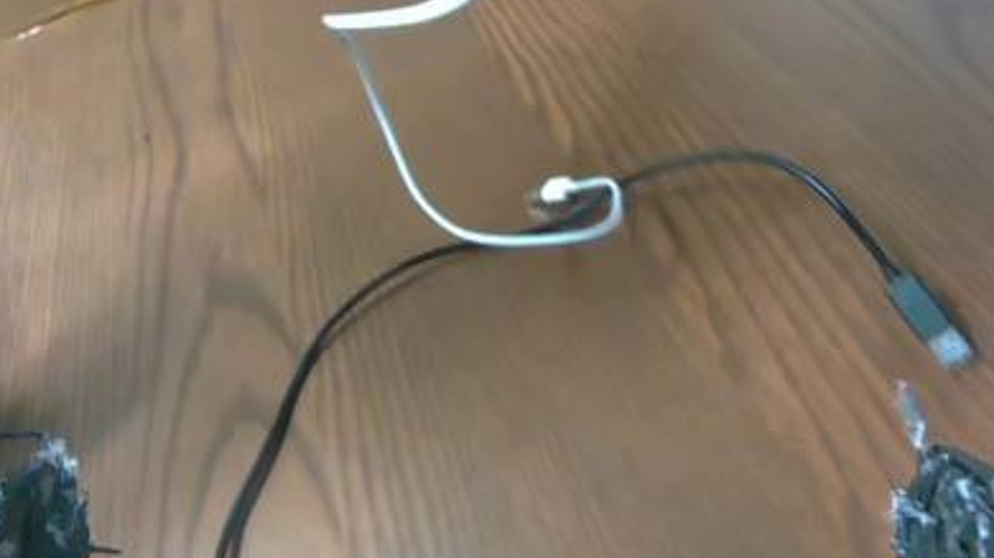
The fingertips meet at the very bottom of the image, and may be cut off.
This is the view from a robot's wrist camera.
Looking at the gripper, is the small plug at (923,312) off to its left or its right?
A) right B) left
A

Project the fingertip-to-small plug at (923,312) vector onto the approach axis: how long is it?
A) 231 mm B) 337 mm C) 159 mm
A

